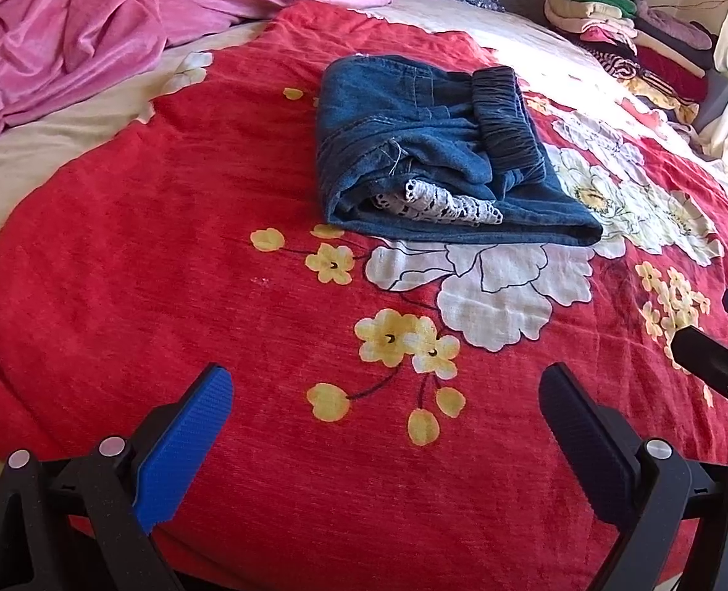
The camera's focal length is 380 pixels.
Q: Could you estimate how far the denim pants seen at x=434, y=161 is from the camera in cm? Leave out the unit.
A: 18.2
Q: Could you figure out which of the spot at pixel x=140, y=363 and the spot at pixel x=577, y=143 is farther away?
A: spot at pixel x=577, y=143
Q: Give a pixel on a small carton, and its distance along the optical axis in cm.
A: can't see any small carton
